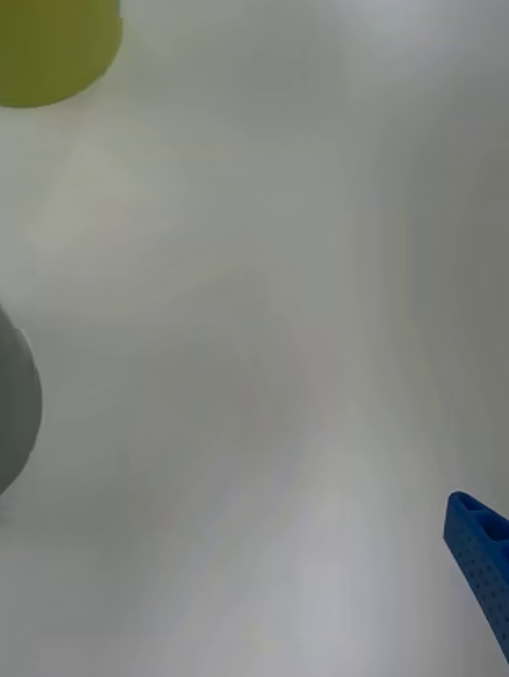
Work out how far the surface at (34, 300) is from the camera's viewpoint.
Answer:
approx. 18.2in
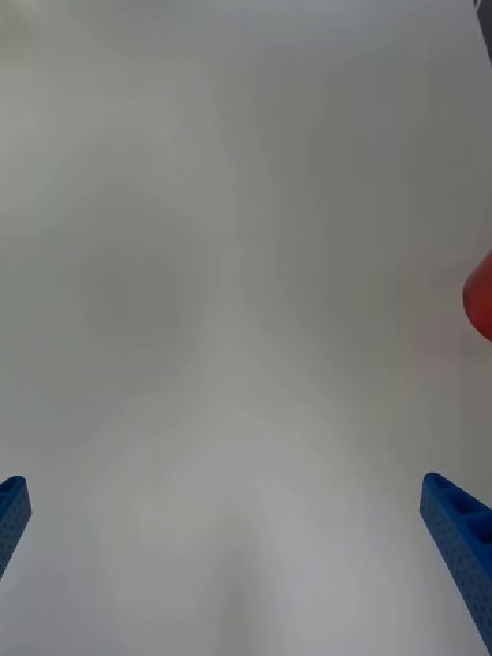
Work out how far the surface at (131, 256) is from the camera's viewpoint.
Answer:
approx. 15.5in
